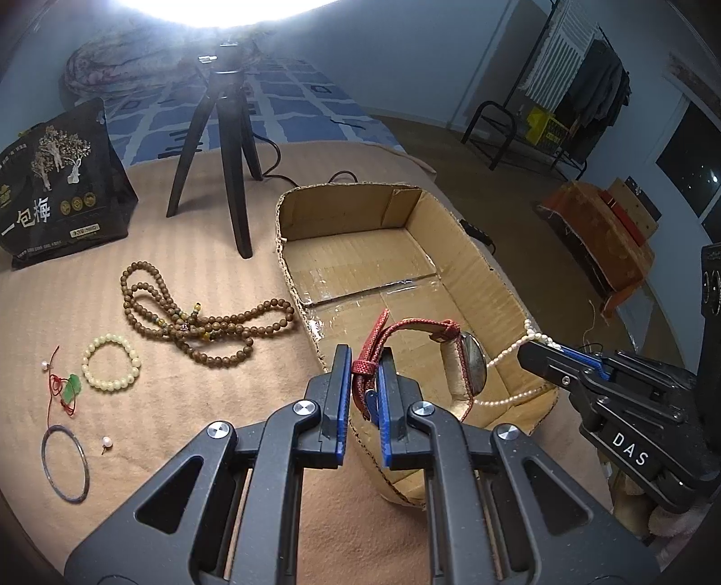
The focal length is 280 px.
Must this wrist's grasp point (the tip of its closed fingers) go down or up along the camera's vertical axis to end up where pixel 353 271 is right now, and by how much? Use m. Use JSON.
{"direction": "up", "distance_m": 0.047}

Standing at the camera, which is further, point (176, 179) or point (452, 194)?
point (452, 194)

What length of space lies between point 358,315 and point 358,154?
1.021 feet

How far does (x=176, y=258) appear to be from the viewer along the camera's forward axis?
0.233 m

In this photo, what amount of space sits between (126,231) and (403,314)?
0.317 metres

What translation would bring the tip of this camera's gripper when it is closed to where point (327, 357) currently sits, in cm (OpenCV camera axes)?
(-2.7, 2.4, 8.6)

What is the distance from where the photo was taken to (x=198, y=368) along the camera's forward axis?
7.20 inches

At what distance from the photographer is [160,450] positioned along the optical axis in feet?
0.442

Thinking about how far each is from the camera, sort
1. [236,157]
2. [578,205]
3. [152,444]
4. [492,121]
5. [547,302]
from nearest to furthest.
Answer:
[152,444] → [236,157] → [547,302] → [578,205] → [492,121]

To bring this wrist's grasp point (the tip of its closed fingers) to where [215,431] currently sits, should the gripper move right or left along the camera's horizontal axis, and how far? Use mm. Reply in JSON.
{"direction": "left", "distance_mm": 41}

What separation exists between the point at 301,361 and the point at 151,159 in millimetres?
419

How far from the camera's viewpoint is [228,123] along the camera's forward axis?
0.190 m

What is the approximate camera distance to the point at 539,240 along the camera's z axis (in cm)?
113.6

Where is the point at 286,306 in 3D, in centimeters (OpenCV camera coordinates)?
(-6.2, 1.9, 22.7)

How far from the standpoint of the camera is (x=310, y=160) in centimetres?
38.6

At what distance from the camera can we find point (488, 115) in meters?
1.580

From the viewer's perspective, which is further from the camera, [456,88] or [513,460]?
[456,88]

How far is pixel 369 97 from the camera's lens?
1422 mm

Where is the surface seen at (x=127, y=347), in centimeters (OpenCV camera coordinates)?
(-19.5, 5.3, 16.5)

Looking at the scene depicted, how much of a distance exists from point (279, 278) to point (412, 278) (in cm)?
13.5

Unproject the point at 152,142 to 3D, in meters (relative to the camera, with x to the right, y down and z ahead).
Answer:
(-0.388, -0.263, 0.356)

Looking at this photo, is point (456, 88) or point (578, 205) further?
point (456, 88)

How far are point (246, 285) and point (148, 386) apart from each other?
0.129m

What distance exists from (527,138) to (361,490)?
2.148m

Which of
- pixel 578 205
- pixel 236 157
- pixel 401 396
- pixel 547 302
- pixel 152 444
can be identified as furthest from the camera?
pixel 578 205

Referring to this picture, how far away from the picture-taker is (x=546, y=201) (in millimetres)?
1252

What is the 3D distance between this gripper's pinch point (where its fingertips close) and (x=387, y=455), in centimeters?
6.6
